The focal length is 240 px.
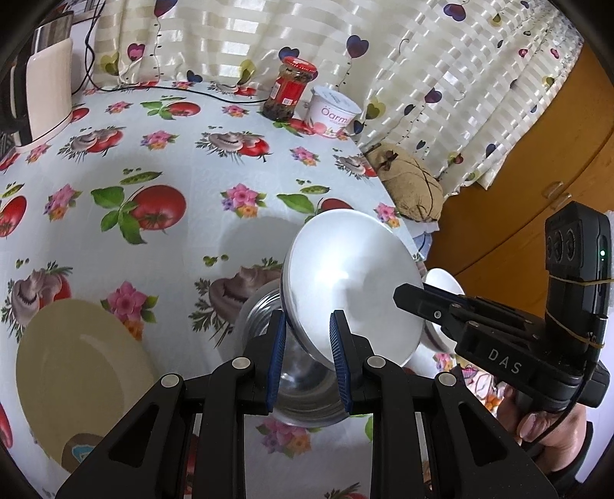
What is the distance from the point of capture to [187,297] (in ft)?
0.630

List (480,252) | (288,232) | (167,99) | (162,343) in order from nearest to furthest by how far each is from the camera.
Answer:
(162,343) → (288,232) → (167,99) → (480,252)

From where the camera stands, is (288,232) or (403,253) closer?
(403,253)

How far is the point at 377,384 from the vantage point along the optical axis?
0.069 meters

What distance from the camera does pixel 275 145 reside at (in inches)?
14.47

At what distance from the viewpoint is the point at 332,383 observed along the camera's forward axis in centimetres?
20.0

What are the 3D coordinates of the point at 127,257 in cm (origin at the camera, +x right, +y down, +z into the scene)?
(-17.1, 0.0, 18.1)

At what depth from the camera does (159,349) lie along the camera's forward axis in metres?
0.158

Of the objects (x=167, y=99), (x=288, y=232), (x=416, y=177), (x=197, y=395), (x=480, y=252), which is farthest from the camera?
(x=480, y=252)

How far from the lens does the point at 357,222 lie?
17.3cm

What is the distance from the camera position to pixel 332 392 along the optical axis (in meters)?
0.192

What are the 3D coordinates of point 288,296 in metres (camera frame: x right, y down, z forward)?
(-0.009, 0.020, 0.123)

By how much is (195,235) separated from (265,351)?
0.180m

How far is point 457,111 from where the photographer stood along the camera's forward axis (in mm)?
593

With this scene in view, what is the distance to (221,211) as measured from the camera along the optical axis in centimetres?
25.3

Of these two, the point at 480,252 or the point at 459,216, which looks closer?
the point at 480,252

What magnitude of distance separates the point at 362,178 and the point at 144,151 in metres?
0.379

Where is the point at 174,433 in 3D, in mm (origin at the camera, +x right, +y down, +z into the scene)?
(-37, 50, 46)

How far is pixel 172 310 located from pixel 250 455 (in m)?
0.144

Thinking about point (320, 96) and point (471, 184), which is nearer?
point (320, 96)

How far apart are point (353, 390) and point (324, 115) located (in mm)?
479

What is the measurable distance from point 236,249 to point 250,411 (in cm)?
19.0

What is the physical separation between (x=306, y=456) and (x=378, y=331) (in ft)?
0.442
